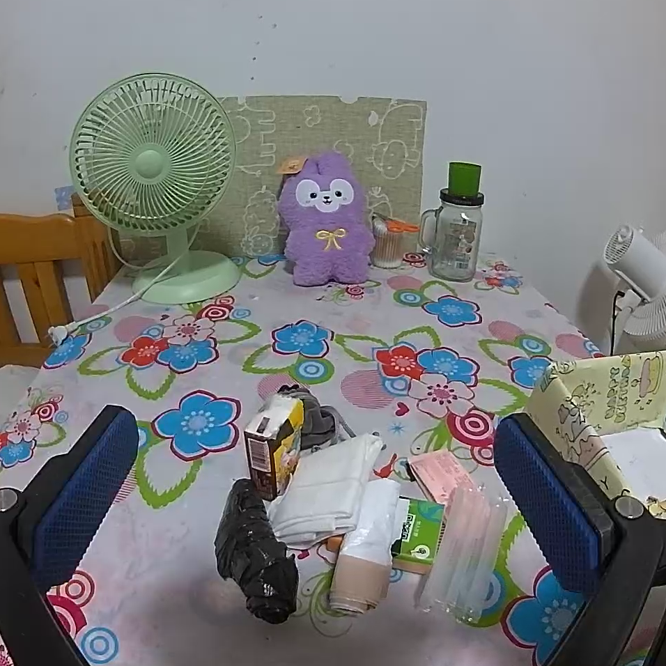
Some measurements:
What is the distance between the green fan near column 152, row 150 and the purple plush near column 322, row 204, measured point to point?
About 27.9 centimeters.
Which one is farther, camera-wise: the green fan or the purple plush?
The purple plush.
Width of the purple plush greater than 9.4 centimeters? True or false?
True.
